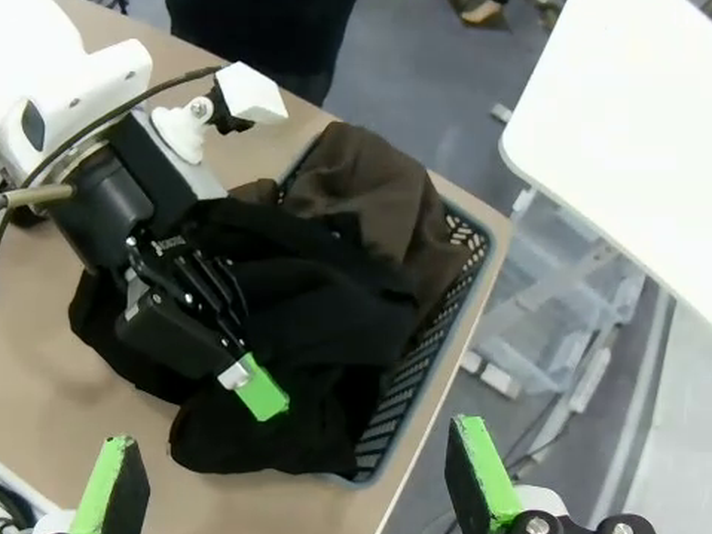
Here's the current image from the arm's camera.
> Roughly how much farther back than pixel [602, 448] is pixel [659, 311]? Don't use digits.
twenty-nine centimetres
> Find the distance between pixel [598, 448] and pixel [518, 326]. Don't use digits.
fifty-one centimetres
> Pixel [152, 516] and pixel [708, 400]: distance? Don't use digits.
one hundred sixty-four centimetres
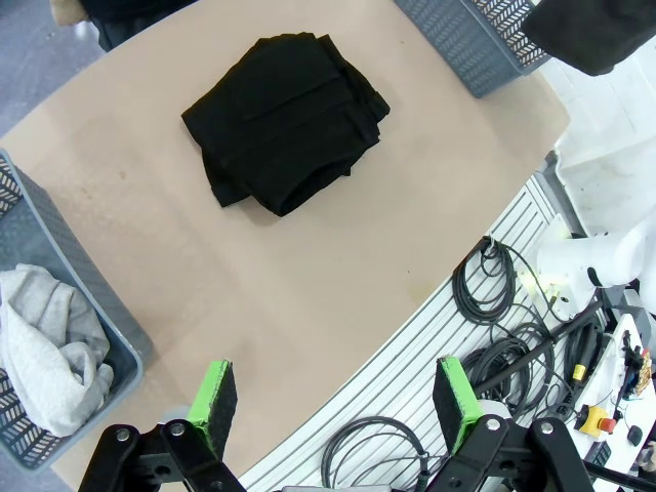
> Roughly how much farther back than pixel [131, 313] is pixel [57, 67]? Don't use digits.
seventy-four centimetres
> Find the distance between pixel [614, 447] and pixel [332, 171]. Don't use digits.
one hundred seventeen centimetres
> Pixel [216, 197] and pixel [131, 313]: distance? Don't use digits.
eighteen centimetres
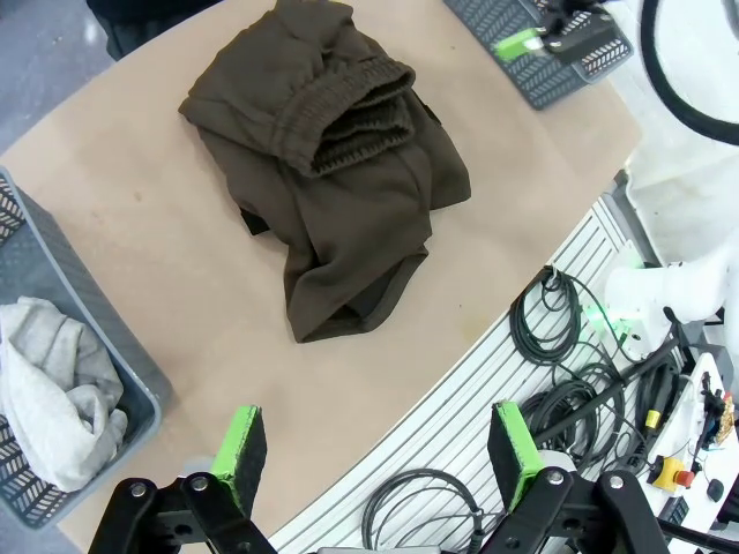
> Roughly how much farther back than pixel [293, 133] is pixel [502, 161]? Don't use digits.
twenty-three centimetres
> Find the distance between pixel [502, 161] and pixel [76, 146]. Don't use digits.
fifty-eight centimetres
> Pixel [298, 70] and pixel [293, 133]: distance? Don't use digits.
six centimetres
